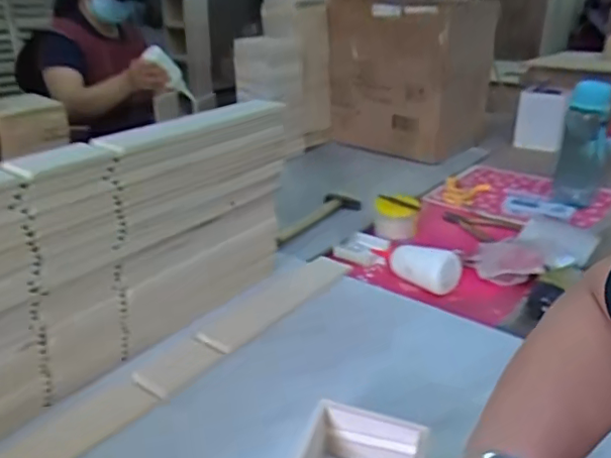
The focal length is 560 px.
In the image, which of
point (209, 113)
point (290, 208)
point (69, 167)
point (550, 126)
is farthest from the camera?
point (550, 126)

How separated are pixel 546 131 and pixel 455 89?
0.373 meters

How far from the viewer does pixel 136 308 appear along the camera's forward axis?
655 mm

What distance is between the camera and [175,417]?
22.51 inches

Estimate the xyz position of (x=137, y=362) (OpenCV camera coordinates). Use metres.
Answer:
(-0.196, 0.156, 0.649)

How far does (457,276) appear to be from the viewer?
84.2 centimetres

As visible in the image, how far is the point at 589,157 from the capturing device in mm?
1146

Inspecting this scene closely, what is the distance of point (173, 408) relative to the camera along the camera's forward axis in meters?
0.586

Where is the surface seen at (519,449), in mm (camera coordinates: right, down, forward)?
(134, 139, 359)

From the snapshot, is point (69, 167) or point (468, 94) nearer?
point (69, 167)

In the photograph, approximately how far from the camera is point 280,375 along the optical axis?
63.0cm

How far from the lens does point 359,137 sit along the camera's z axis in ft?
4.721

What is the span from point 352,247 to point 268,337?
31.4 cm

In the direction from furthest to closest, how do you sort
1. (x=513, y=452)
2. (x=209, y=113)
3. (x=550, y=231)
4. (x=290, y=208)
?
(x=290, y=208) → (x=550, y=231) → (x=209, y=113) → (x=513, y=452)

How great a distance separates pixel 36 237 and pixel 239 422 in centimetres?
27.1

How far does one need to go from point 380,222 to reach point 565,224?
1.091ft

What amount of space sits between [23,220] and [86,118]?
122.0 centimetres

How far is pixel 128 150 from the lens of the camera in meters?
0.580

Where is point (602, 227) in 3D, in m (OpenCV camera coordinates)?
(0.531, -0.003, 1.032)

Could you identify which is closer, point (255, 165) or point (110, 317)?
point (110, 317)

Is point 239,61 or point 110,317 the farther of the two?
point 239,61

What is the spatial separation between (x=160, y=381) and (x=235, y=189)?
0.263m

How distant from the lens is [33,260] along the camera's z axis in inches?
20.97
